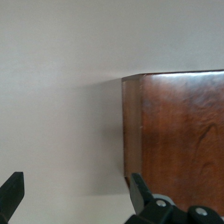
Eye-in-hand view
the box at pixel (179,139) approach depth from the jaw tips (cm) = 23
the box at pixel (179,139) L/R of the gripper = right
